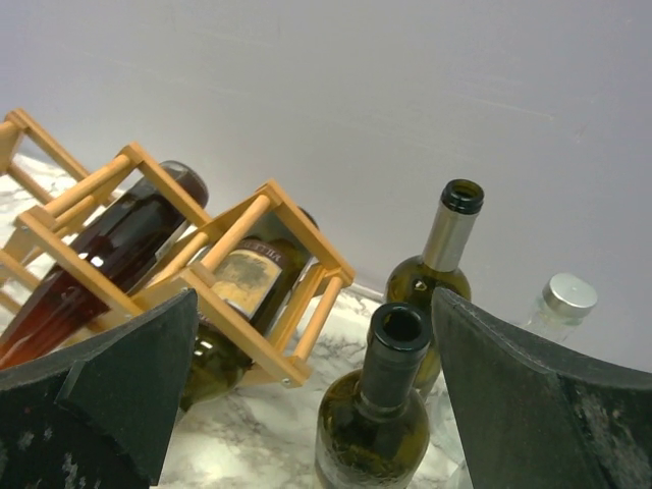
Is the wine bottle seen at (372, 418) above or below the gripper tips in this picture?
below

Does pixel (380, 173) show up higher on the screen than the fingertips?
yep

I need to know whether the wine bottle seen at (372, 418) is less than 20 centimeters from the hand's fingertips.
yep

